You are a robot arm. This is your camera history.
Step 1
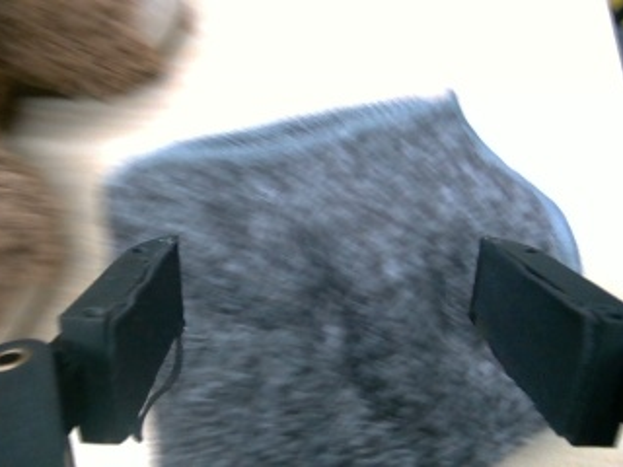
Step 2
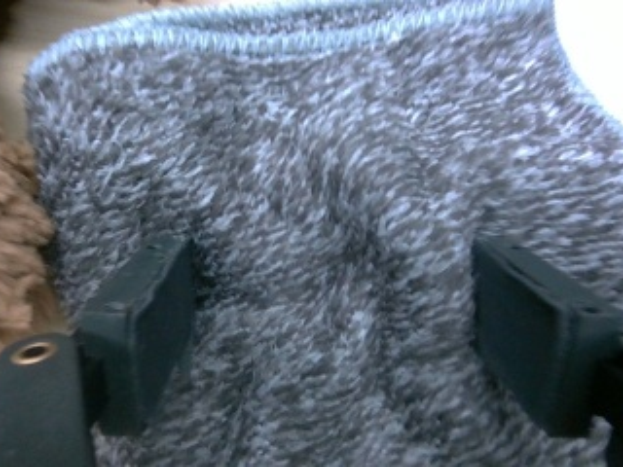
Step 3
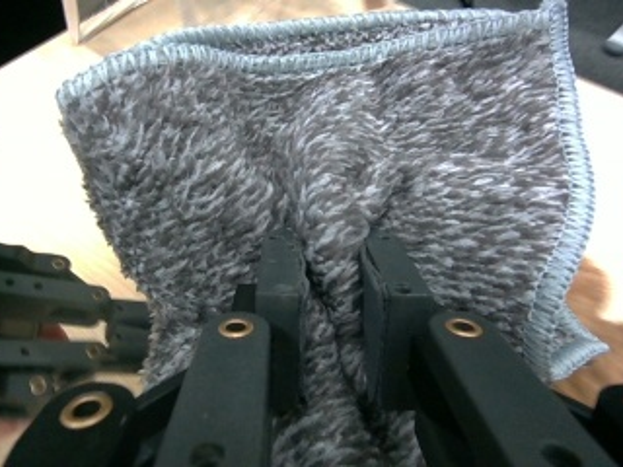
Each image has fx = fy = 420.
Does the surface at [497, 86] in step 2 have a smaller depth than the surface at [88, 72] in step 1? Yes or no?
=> Yes.
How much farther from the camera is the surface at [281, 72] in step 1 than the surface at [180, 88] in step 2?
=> 0.107 m.
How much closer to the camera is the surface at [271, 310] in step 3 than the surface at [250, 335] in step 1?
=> 0.073 m.
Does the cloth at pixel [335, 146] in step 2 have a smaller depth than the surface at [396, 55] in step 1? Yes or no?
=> Yes.
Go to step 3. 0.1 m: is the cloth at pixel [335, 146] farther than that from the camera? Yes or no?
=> Yes.
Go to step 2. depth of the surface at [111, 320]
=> 0.064 m.
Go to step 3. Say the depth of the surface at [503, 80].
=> 0.153 m.
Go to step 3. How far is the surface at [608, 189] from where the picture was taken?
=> 0.318 m.
